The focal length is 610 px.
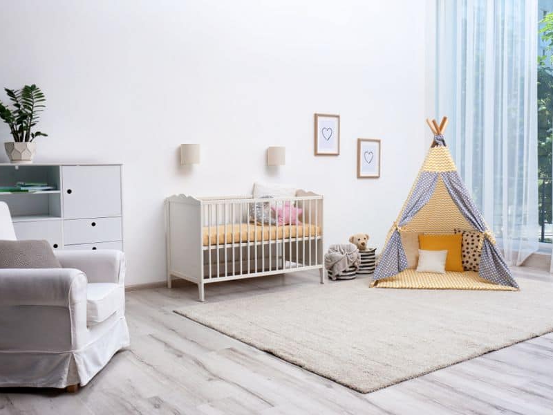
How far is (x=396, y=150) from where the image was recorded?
6121mm

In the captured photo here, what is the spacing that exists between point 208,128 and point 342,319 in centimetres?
198

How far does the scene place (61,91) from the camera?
4.18 meters

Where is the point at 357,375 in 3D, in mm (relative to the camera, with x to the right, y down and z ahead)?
(358, 738, 2670)

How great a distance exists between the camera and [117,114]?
14.4 feet

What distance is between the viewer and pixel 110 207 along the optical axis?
407 centimetres

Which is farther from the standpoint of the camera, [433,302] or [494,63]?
[494,63]

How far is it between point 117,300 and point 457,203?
2.87 metres

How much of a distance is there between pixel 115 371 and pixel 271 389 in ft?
2.42

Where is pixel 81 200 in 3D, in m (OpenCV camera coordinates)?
(-1.26, -0.04, 3.96)

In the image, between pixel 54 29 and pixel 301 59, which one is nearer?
pixel 54 29

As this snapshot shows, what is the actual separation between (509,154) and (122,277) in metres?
3.86

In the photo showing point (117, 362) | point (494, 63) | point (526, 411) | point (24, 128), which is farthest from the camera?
point (494, 63)

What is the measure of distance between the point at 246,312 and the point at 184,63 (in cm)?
203

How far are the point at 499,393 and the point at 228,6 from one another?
11.8 feet

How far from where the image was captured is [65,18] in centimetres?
419

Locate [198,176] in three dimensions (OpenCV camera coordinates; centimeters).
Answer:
(-61, -25, 477)

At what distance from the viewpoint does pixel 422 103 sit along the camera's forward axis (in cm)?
629

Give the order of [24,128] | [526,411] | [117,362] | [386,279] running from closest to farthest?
[526,411] → [117,362] → [24,128] → [386,279]

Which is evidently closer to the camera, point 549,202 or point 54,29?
point 54,29

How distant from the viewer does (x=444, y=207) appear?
502cm

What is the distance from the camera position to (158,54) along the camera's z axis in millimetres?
4555

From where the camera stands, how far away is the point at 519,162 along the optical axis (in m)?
5.44
